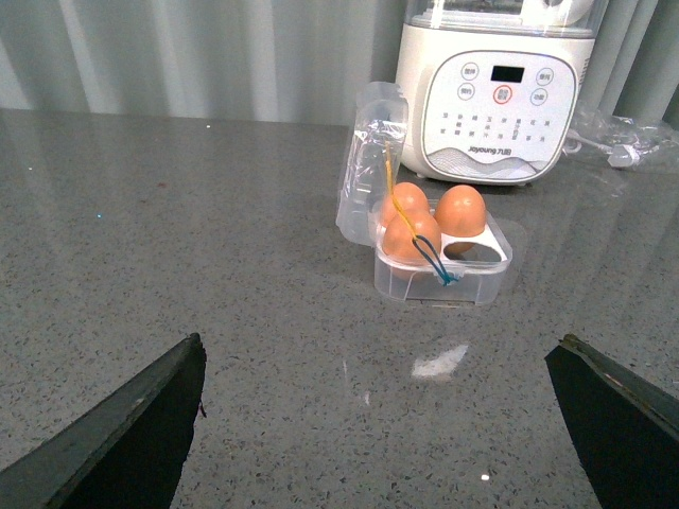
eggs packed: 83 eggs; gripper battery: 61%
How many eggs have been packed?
83 eggs have been packed.
What's the distance between the grey speckled tabletop near (213, 244) and the spot at (242, 474)? [millimetres] Return JSON.
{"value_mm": 224}
The spot at (242, 474) vs the spot at (489, 383): is the first one nearer the camera? Return JSON.
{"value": true}
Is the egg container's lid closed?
No, it's open
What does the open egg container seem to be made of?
Clear plastic
Estimate depth: the spot at (342, 92). [millimetres] Return JSON.
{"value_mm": 724}
Which has the larger distance to the camera, the spot at (574, 358) or the grey speckled tabletop near (213, 244)? Return JSON.
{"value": "grey speckled tabletop near (213, 244)"}
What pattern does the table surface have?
Speckled
